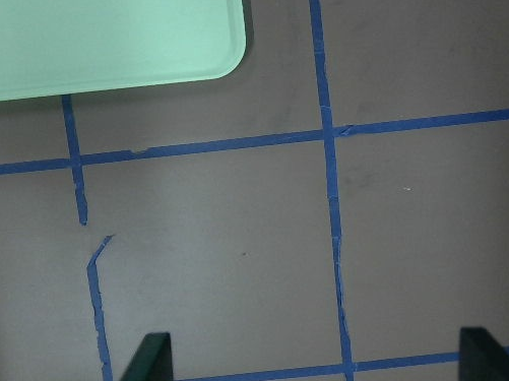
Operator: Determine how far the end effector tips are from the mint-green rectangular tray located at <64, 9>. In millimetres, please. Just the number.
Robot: 400
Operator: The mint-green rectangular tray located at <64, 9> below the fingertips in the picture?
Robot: no
